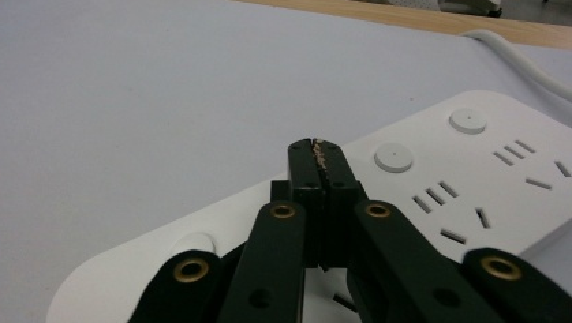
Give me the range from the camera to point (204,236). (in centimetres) 10.5 centimeters
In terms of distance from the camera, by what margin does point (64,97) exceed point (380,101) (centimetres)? 3.7 centimeters
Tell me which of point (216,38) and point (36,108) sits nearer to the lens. point (36,108)
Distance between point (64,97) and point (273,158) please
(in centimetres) 19.5 centimeters
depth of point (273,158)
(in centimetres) 17.3 centimeters
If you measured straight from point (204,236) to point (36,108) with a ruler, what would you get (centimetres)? 22.4 centimeters
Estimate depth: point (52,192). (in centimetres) 16.7 centimeters
